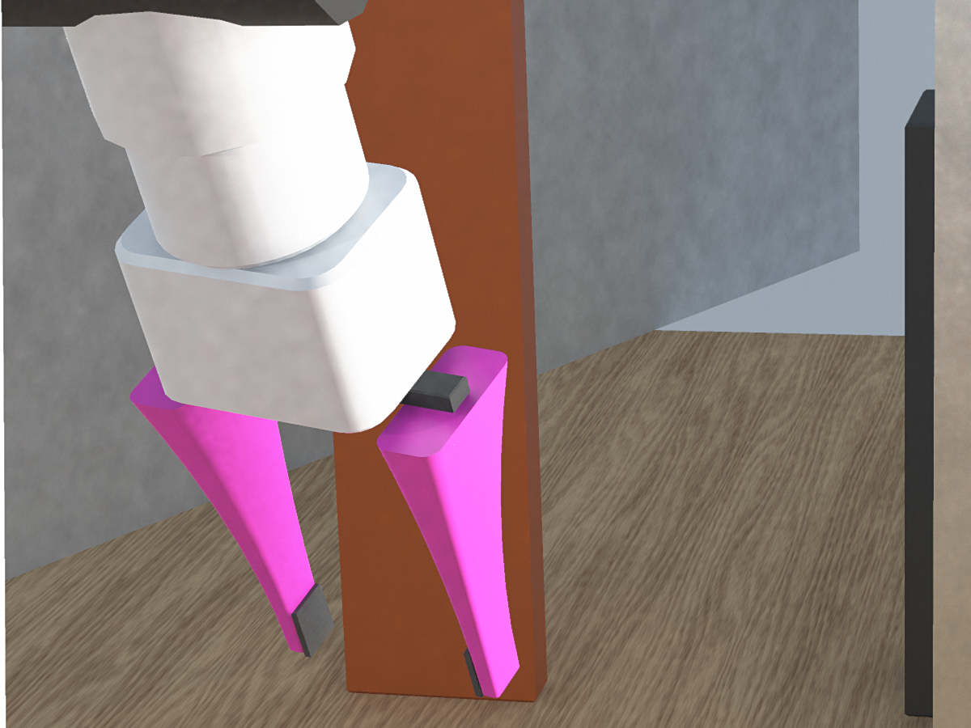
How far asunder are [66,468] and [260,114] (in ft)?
10.34

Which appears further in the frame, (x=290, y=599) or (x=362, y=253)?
(x=290, y=599)

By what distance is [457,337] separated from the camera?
3167 mm

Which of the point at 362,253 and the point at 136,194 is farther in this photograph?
the point at 136,194

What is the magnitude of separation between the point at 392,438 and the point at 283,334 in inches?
1.75

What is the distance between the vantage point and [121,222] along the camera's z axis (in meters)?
3.83

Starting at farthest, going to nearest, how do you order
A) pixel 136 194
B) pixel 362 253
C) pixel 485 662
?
pixel 136 194 > pixel 485 662 > pixel 362 253

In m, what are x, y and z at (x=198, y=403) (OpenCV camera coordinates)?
(-0.078, 0.011, 0.779)

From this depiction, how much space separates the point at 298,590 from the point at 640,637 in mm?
2620

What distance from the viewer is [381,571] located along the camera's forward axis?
326.4 centimetres

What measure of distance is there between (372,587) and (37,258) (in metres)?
0.75

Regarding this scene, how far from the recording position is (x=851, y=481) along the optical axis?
158.24 inches

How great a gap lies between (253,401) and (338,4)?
0.13 m

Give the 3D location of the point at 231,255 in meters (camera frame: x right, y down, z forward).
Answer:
(-0.065, -0.028, 0.732)

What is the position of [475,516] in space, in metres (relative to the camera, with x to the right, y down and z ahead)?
(-0.003, 0.042, 0.793)

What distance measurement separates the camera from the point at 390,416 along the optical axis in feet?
10.53

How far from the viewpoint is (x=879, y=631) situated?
135.66 inches

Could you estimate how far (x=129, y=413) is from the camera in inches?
153.16

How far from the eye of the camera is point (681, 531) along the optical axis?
3.84 meters

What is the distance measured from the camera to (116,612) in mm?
3611

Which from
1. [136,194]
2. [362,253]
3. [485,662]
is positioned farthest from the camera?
[136,194]
